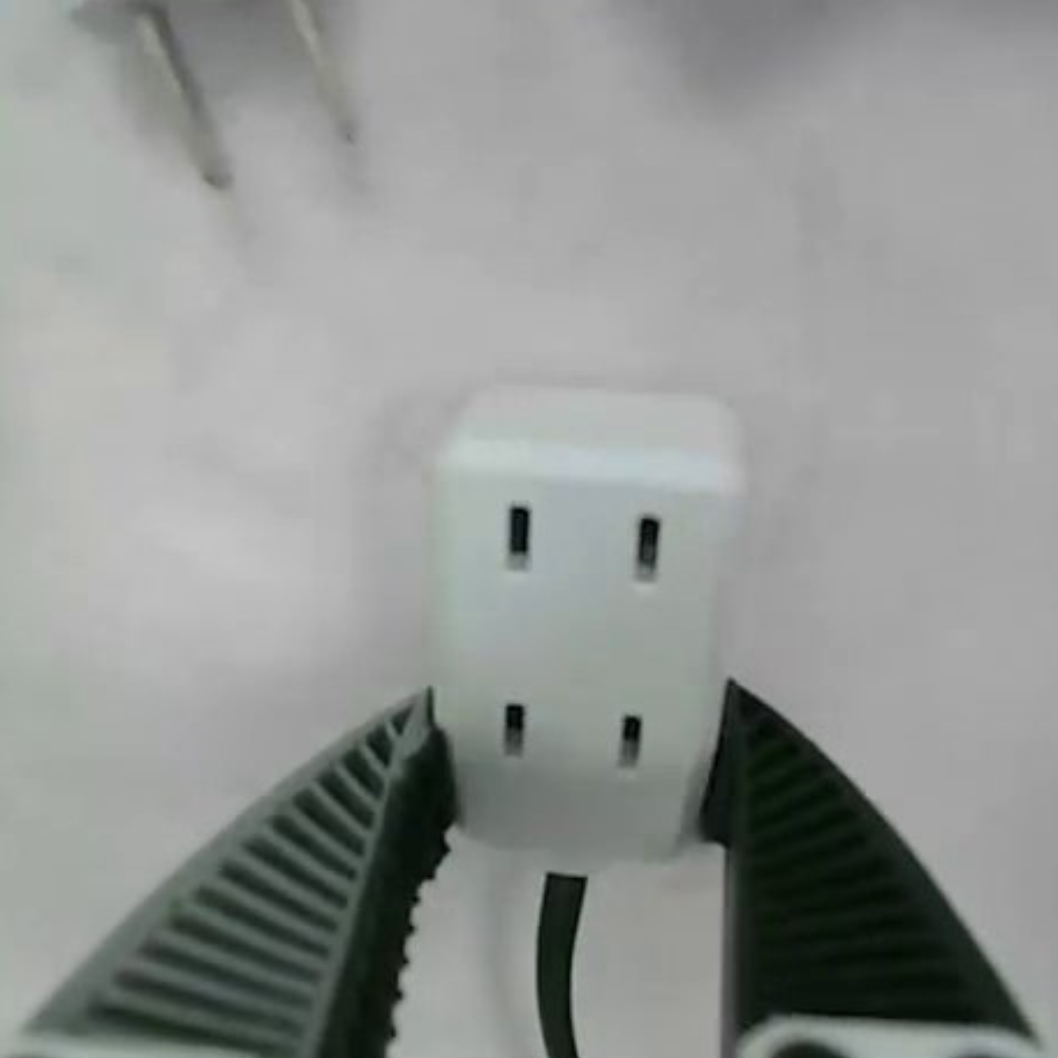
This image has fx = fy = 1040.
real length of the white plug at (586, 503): 0.052 m
